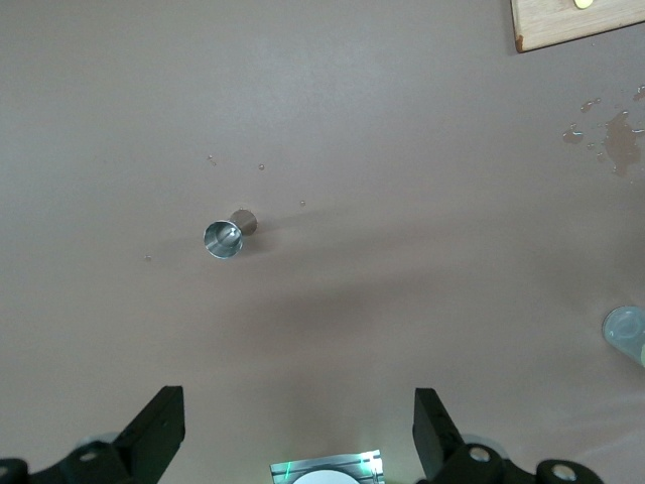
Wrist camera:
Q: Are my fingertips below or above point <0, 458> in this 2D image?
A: above
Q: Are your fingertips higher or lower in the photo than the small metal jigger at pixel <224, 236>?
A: lower
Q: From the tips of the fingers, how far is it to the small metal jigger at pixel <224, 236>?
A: 0.351 metres
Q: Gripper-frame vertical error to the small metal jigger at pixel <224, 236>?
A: up 0.046 metres
